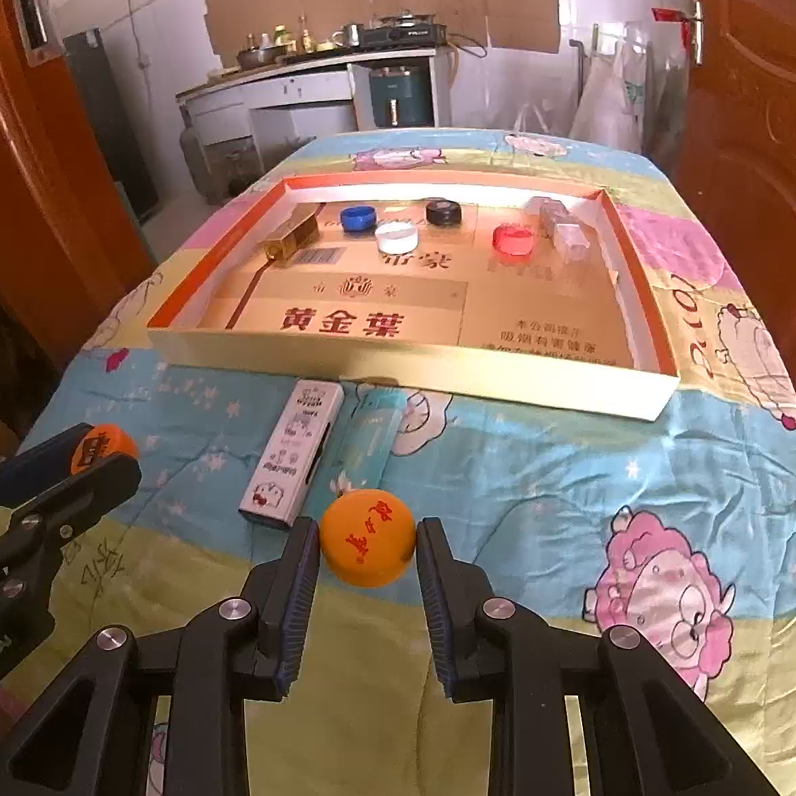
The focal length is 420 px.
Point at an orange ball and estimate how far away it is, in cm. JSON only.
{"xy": [367, 545], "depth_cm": 11.4}
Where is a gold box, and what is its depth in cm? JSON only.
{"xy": [292, 232], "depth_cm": 29.5}
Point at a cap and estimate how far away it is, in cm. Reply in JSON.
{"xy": [98, 446], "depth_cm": 14.0}
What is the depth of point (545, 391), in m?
0.185
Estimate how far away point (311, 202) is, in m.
0.366
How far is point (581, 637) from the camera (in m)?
0.067
